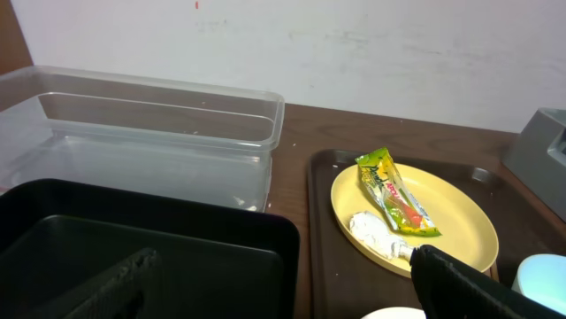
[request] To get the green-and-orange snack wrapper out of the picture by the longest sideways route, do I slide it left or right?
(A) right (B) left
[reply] B
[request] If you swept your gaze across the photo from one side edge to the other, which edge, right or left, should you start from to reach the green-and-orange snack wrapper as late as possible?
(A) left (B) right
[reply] A
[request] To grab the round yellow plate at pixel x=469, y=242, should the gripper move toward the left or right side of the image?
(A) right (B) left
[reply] A
